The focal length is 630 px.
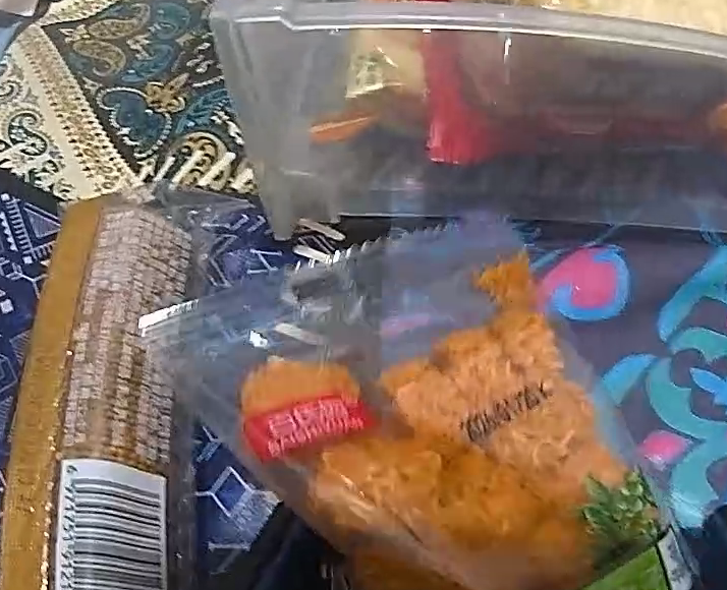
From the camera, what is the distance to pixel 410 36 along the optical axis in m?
0.109

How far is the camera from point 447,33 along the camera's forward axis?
10.8 cm

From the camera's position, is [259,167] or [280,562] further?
[259,167]

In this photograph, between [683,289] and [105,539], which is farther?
[683,289]

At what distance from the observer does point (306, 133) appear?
0.451ft

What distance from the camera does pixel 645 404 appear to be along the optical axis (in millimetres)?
128

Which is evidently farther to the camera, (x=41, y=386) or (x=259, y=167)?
(x=259, y=167)

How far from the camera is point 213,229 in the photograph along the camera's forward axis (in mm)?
170

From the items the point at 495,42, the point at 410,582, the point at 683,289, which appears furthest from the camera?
the point at 683,289

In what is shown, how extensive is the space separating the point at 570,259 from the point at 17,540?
0.138m

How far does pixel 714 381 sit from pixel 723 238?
4.6cm

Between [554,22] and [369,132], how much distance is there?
48 millimetres

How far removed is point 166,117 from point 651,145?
154 millimetres

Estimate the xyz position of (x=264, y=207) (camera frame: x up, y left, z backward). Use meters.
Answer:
(0.023, 0.026, -0.162)

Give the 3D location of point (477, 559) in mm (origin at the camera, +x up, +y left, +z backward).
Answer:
(-40, -16, -87)

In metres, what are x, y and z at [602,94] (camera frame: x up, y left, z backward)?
(0.043, -0.047, -0.118)

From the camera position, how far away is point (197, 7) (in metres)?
0.242

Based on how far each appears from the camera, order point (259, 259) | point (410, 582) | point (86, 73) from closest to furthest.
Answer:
point (410, 582)
point (259, 259)
point (86, 73)

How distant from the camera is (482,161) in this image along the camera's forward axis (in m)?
0.143

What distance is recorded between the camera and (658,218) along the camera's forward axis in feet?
0.505

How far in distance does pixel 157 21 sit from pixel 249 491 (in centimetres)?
20.3

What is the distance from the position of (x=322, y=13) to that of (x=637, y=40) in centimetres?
5.9

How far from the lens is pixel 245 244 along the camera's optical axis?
16.8 cm
